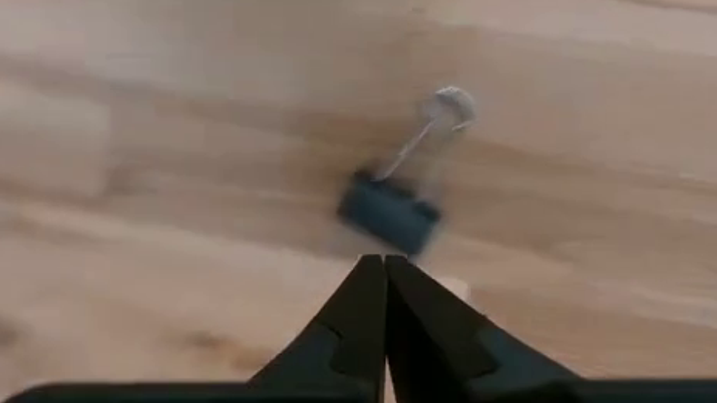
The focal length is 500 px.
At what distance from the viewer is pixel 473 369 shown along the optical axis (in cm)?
6.1

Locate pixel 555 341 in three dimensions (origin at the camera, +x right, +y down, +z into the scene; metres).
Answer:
(0.073, 0.052, 0.190)

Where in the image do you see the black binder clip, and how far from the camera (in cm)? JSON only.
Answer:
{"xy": [391, 211], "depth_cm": 17.7}

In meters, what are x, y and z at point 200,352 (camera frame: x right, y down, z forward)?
(-0.067, 0.064, 0.212)

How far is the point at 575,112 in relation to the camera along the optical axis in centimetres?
16.6

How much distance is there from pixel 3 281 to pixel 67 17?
11.9cm

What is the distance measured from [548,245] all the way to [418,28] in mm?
87

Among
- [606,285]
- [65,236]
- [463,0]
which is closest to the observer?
[463,0]

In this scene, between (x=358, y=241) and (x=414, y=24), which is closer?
(x=414, y=24)

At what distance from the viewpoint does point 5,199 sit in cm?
20.3

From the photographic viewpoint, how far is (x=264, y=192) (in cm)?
18.8

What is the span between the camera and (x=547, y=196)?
17.5 cm

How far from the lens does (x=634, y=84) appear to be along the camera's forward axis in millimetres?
161

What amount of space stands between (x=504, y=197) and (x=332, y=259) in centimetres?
6.7

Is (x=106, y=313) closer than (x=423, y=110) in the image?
No

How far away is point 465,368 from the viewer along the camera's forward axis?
6.2 cm

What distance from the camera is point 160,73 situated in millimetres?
180

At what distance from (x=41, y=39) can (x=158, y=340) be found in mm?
128
